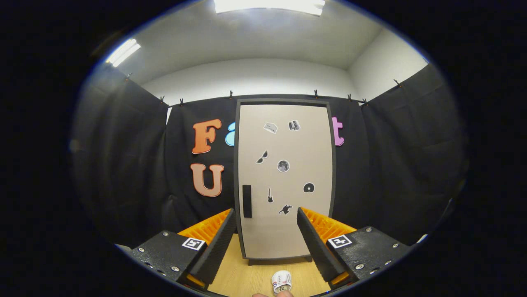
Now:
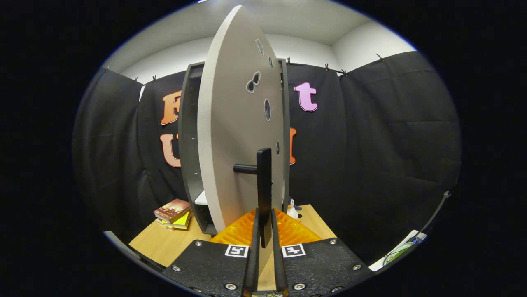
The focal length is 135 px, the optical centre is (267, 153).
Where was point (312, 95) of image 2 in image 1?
[339, 129]
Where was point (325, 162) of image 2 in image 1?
[349, 190]
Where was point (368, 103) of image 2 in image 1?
[386, 133]
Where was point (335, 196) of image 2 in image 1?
[357, 220]
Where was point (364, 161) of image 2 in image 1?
[382, 187]
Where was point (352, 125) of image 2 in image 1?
[373, 155]
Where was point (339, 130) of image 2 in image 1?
[362, 161]
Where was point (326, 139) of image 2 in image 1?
[351, 169]
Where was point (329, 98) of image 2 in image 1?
[354, 131]
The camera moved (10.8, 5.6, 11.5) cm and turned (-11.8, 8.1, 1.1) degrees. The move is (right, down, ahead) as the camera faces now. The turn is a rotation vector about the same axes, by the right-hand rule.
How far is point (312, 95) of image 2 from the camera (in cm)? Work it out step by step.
Match in image 1: (339, 129)
Lens distortion: too large to triangulate
Depth by eye ≈ 84.9 cm
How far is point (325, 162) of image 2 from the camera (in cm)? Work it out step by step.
Match in image 1: (349, 190)
Lens distortion: too large to triangulate
Depth by eye ≈ 91.0 cm
